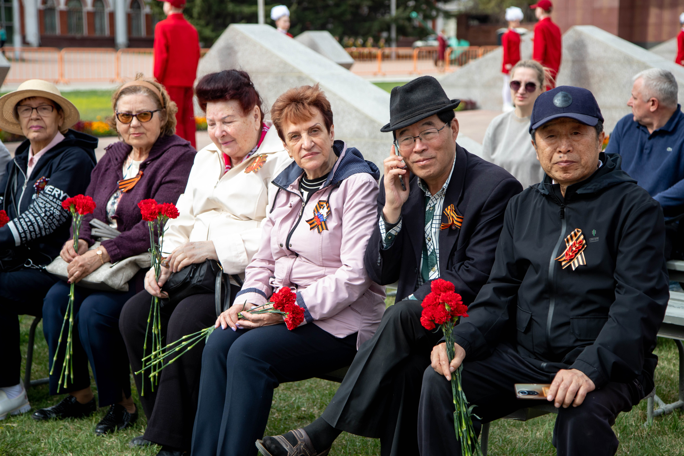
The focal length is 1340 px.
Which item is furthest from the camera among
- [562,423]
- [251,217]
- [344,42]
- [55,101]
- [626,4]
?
[344,42]

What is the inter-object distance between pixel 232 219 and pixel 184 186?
768 millimetres

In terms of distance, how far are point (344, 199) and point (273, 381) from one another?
1000 mm

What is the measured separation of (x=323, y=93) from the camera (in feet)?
22.3

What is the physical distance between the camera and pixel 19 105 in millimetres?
9242

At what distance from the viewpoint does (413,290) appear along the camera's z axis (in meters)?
6.23

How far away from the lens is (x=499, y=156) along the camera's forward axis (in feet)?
34.5

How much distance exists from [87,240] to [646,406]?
11.7 ft

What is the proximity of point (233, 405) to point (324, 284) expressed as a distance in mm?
754

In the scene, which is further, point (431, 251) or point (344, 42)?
point (344, 42)

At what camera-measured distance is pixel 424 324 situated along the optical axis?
4.65m

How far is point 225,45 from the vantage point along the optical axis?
66.2ft

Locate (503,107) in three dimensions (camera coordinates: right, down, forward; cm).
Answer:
(385, -288, 3206)

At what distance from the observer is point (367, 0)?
7506cm

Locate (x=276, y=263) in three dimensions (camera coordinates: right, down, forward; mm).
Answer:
(-337, 183, 6914)

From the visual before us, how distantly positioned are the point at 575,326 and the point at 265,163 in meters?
2.91

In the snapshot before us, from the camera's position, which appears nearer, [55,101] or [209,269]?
[209,269]

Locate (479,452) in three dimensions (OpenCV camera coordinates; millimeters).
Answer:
(506, 825, 4934)

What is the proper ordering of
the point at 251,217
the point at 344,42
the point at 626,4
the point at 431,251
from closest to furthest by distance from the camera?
the point at 431,251 < the point at 251,217 < the point at 626,4 < the point at 344,42

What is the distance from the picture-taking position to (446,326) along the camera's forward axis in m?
4.78

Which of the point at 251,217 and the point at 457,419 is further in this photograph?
the point at 251,217

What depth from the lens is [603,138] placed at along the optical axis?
557 centimetres

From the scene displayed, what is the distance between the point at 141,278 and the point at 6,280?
3.30ft
